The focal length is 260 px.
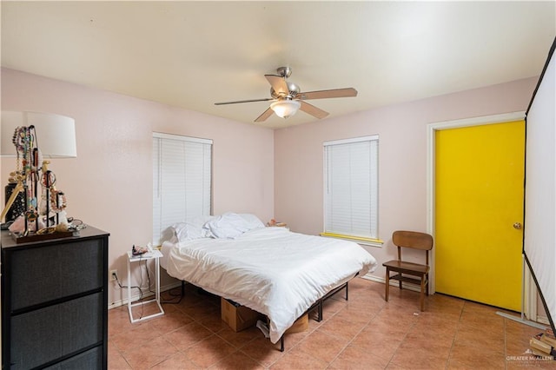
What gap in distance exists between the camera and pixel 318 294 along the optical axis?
7.49ft

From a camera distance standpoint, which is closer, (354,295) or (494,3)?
(494,3)

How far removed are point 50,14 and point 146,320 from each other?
275 centimetres

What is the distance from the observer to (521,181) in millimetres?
2783

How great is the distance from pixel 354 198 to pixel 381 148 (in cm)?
86

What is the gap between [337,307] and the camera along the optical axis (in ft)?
9.77

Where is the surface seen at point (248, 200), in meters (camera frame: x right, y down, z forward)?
(-0.54, 0.27, 4.60)

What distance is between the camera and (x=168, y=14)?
1667mm

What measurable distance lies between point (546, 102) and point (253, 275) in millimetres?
2288

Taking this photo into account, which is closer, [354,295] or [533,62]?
[533,62]

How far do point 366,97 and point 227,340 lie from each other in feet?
10.3

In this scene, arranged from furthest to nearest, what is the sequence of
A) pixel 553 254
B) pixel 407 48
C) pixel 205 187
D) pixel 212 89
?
pixel 205 187, pixel 212 89, pixel 407 48, pixel 553 254

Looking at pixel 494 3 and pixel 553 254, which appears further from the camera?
pixel 494 3

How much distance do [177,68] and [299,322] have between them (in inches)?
106

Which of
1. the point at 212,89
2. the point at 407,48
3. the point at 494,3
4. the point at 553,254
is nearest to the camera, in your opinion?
the point at 553,254

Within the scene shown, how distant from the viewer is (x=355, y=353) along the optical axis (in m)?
2.14

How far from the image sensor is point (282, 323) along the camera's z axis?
1.91 meters

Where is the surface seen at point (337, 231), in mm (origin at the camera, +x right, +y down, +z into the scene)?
(991, 774, 4254)

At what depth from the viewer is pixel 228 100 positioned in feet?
10.9

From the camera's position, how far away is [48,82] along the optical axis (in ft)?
8.47

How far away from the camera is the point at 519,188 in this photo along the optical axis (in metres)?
2.79

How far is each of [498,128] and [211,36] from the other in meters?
3.20

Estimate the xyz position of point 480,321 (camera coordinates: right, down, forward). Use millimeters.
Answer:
(2091, 1410, 2633)
